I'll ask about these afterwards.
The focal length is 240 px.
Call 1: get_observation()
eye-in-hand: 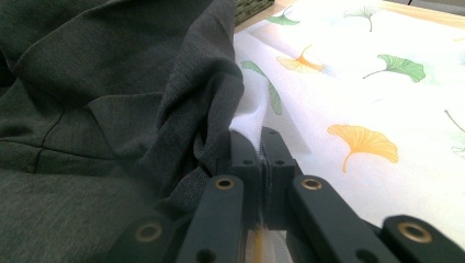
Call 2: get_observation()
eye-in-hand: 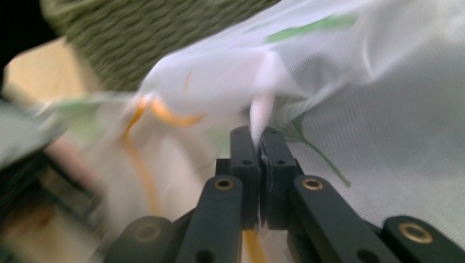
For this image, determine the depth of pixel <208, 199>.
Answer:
6.4 centimeters
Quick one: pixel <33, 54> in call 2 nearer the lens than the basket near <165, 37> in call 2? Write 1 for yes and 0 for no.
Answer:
0
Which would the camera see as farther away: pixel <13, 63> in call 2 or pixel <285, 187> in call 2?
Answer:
Pixel <13, 63> in call 2
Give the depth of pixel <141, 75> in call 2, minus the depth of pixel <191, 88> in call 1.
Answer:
13.8 centimeters
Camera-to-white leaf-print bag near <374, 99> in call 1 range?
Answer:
23.3 centimeters
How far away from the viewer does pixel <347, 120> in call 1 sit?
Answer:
22.1 centimeters
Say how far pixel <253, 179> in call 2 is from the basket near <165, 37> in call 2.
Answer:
23.6 centimeters
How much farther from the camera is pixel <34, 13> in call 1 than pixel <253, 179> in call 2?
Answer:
12.3 centimeters
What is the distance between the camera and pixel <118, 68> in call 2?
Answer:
25.7 centimeters
